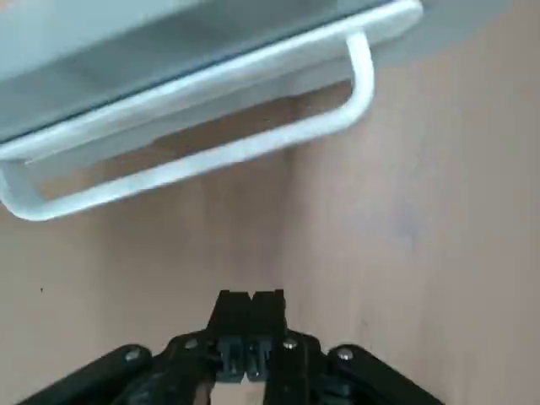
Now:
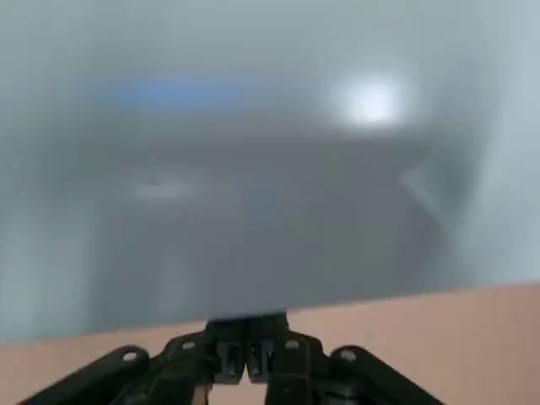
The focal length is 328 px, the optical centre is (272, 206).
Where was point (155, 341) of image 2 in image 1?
[189, 201]
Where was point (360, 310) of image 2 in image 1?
[407, 130]
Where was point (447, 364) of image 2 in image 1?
[521, 179]
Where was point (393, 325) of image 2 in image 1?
[448, 141]
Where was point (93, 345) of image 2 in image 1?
[129, 216]
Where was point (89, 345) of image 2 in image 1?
[125, 216]
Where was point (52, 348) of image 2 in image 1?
[91, 225]
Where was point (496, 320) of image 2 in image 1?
out of view
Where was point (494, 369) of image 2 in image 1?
out of view
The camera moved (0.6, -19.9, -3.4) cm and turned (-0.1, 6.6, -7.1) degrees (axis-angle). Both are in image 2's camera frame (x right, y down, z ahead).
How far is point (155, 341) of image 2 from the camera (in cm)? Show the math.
In image 1: (189, 201)
Lens distortion: small
Without the rotation = (189, 201) rotated by (0.1, -6.6, 7.1) degrees = (149, 187)
Shift in y = 187 - 341 = -154 px
Pixels from centre = 187 - 206 = -19 px
Depth = (focal length × move down - pixels from centre × move ahead) / shift = (328 × (-19.9) - (-19) × (-3.4)) / (-154) = (-6527.2 - 64.6) / (-154) = -6591.8 / (-154) = 42.8 cm
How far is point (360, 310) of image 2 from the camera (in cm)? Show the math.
In image 1: (407, 130)
Lens distortion: small
Without the rotation = (407, 130) rotated by (0.1, -6.6, 7.1) degrees = (373, 147)
Shift in y = 147 - 310 = -163 px
Pixels from centre = 147 - 206 = -59 px
Depth = (focal length × move down - pixels from centre × move ahead) / shift = (328 × (-19.9) - (-59) × (-3.4)) / (-163) = (-6527.2 - 200.6) / (-163) = -6727.8 / (-163) = 41.3 cm
